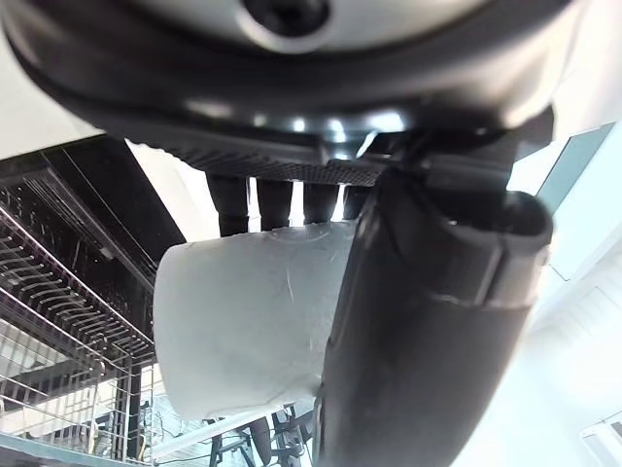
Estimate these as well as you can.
farther from lens, the spot at [104, 354] or the spot at [277, 393]: the spot at [104, 354]
the spot at [310, 255] observed depth: 10.3 cm
farther object (the spot at [125, 95] | the spot at [326, 340]): the spot at [326, 340]
lens-to-spot at [241, 165] distance: 8.2 cm
depth at the spot at [138, 376]: 74.4 cm
